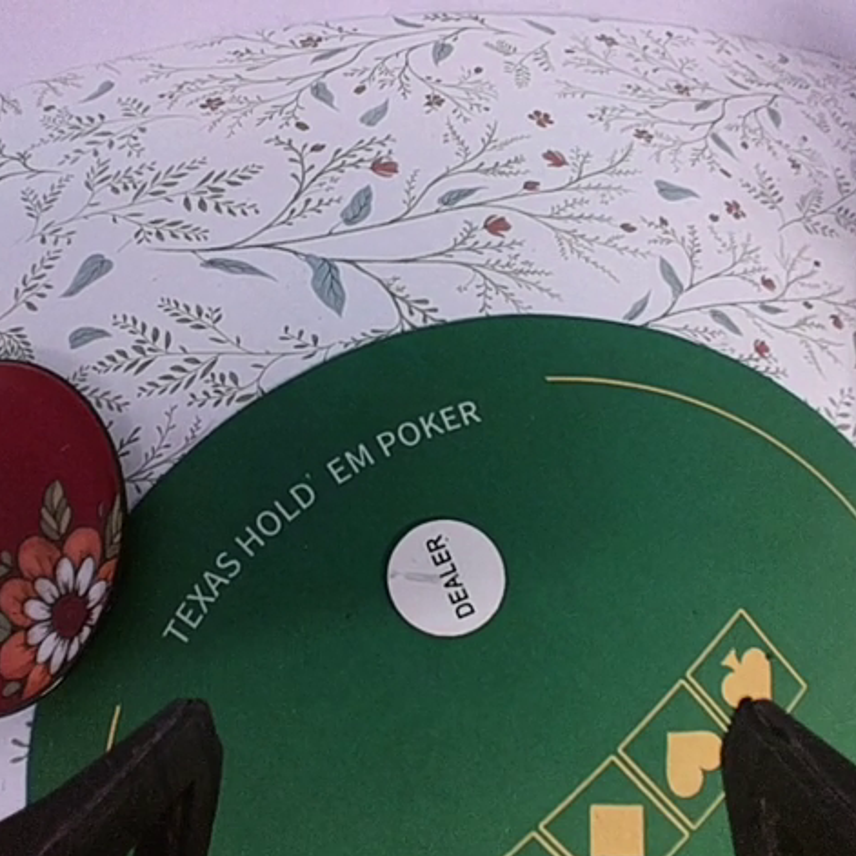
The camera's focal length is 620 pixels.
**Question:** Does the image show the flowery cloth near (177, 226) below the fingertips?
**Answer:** No

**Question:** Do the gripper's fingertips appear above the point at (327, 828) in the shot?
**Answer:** Yes

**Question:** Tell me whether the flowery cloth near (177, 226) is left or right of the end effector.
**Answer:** left

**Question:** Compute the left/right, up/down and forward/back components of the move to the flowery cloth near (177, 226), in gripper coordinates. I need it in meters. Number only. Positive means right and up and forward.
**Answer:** (-0.155, 0.058, 0.245)

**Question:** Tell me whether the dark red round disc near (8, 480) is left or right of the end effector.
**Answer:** left

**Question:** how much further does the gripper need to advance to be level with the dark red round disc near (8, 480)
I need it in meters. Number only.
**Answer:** 0.125

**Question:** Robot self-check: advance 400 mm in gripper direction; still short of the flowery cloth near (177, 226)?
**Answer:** No

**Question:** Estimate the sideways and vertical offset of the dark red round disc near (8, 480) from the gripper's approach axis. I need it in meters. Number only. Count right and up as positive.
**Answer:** (-0.202, -0.028)

